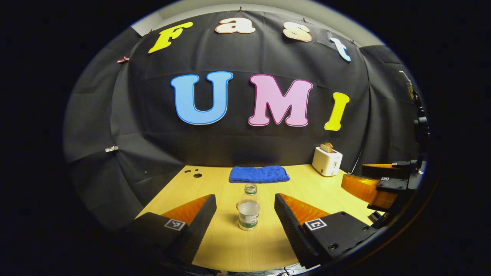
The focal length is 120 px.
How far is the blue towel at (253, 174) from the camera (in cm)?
69.3
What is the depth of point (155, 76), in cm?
49.3
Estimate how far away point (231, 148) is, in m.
0.71
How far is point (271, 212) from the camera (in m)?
0.40
